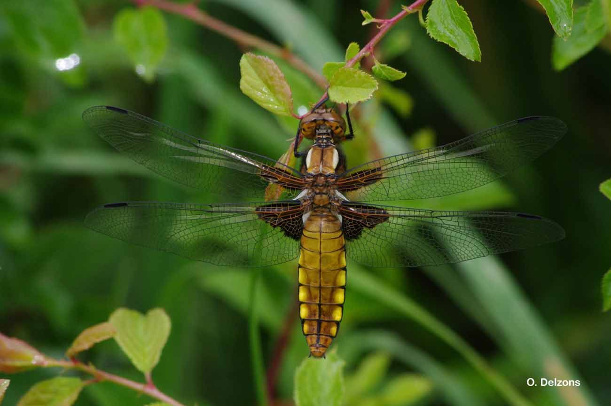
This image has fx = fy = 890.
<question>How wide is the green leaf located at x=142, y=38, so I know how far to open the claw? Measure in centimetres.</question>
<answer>0.9</answer>
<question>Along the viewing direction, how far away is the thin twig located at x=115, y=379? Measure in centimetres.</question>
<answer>12.4</answer>
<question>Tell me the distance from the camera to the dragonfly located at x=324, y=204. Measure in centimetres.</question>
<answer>14.5</answer>
